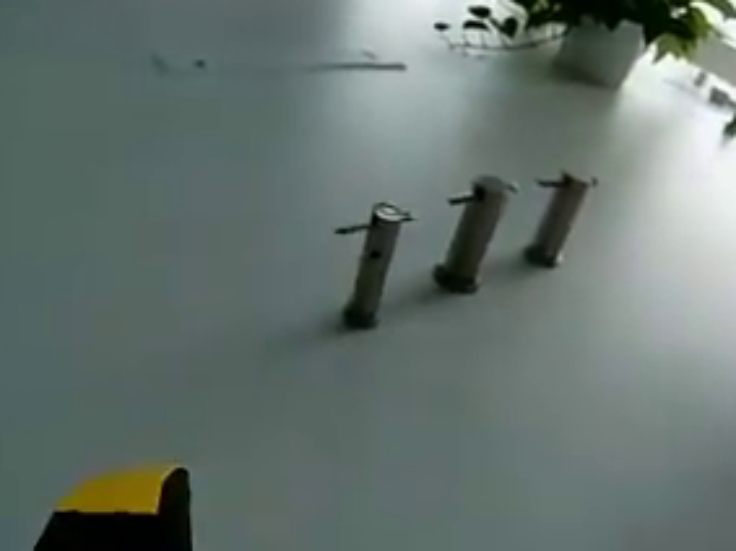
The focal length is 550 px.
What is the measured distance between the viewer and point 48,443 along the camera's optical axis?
0.589 feet

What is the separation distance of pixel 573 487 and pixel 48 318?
24.6 centimetres

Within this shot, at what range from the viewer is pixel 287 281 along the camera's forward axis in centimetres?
28.4

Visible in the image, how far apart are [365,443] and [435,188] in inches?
9.05

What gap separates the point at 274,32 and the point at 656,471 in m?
0.620

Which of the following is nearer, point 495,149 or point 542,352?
point 542,352

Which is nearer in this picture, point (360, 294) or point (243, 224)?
point (360, 294)

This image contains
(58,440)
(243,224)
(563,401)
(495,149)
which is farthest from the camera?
(495,149)

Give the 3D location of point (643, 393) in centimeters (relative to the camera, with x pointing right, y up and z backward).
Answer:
(14.6, -6.7, -26.6)

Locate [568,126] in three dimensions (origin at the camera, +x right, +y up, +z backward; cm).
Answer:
(23.4, 17.8, -60.5)

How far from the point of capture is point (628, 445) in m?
0.235

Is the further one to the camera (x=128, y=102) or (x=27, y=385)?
(x=128, y=102)

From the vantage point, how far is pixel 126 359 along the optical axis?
0.221 m

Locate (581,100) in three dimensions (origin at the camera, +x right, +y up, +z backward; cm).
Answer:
(29.9, 25.2, -71.4)

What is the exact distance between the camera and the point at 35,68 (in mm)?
416

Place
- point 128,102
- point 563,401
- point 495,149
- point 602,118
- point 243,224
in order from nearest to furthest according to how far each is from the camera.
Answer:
point 563,401 < point 243,224 < point 128,102 < point 495,149 < point 602,118

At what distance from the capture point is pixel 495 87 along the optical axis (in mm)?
653

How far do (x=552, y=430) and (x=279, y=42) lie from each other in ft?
1.738

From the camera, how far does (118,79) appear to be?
43.0cm

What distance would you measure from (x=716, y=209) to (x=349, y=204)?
0.426 meters

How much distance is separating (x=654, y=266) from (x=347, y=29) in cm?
53.6

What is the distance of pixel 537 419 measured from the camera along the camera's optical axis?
24.2cm

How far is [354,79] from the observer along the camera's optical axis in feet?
1.803
